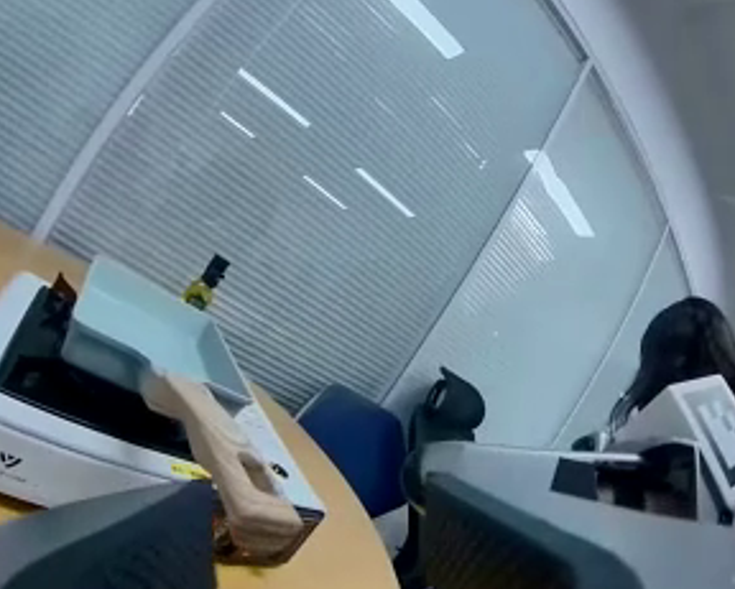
Say whether the spot at [14, 452] sits closer to the lens than the spot at [636, 465] does. Write 1 for yes and 0 for no.
0

I need the actual distance from the spot at [105, 59] to the pan at [131, 332], not the on-screen one. In inches, please. Leave out the unit.
30.6

How far is the spot at [39, 253] located from the spot at [14, 452], in inches? Leave out the unit.
24.9

distance from camera to the pan at [131, 332], in inches? Leave out the unit.
13.8

Need depth of the spot at [70, 161] from the camera. In inches, please. Leave out the unit.
28.3

